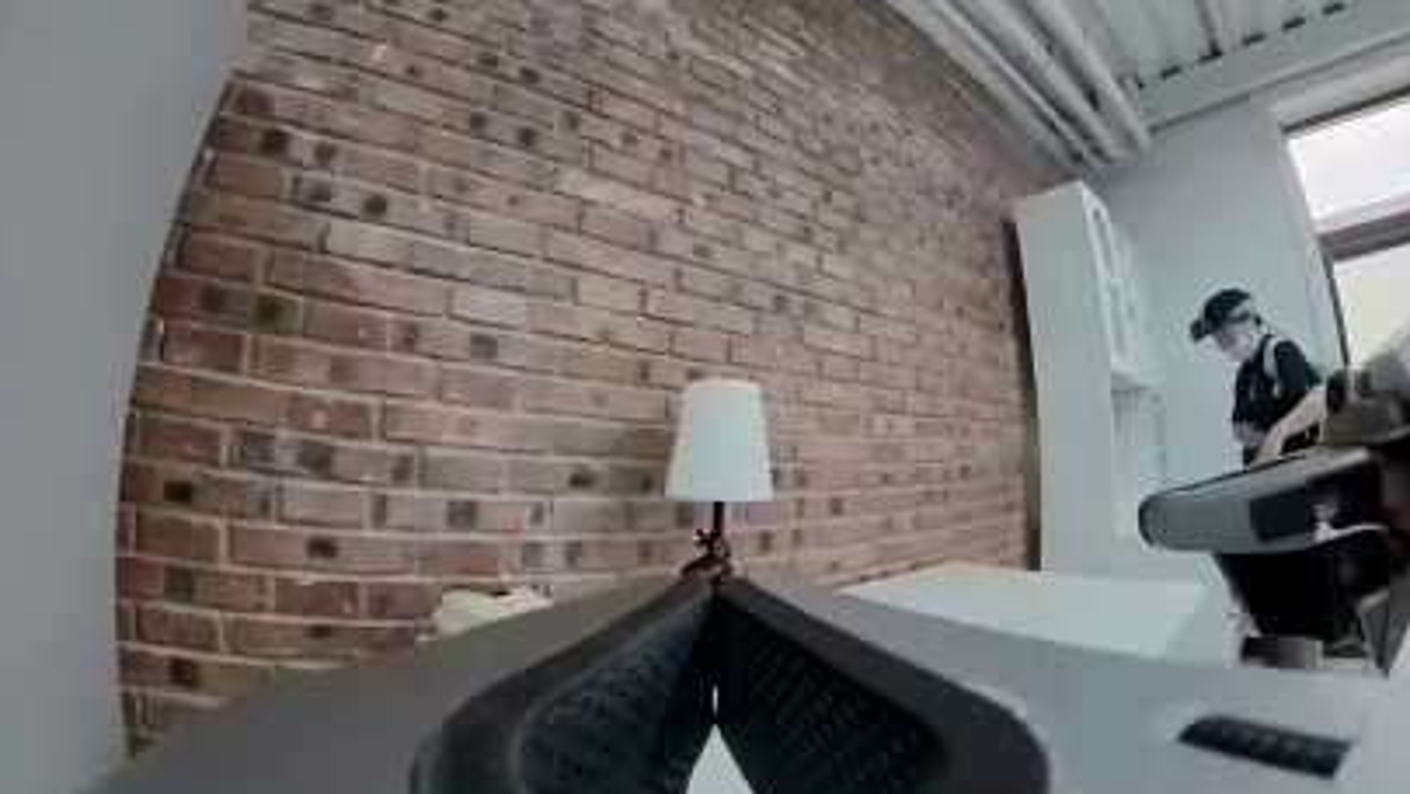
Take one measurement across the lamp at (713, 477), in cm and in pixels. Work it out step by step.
True span ≈ 13.8 cm
Edges: (670, 477), (767, 477)
Apparent span = 767 - 670 = 97 px
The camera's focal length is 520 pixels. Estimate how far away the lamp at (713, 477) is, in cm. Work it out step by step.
Depth = focal length × true span / apparent span = 520 × 13.8 / 97 = 74.0 cm
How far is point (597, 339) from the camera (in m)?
0.810
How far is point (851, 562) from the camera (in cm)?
103.3
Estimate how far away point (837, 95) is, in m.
1.287
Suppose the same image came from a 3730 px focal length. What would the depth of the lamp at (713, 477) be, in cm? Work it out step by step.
Depth = focal length × true span / apparent span = 3730 × 13.8 / 97 = 530.7 cm
